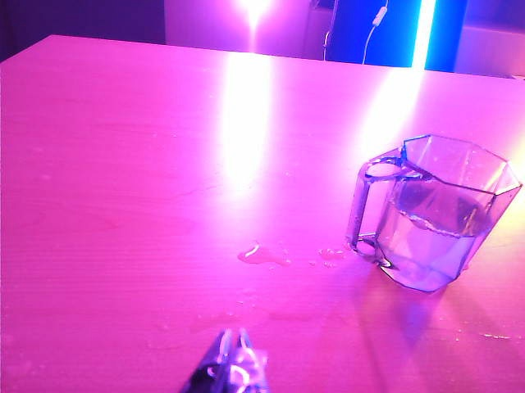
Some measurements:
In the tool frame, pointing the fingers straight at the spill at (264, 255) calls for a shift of 0.1 in to the right and 4.5 in down.
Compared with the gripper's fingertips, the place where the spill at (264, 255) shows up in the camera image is higher.
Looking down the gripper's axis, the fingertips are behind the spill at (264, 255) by 7.2 in.
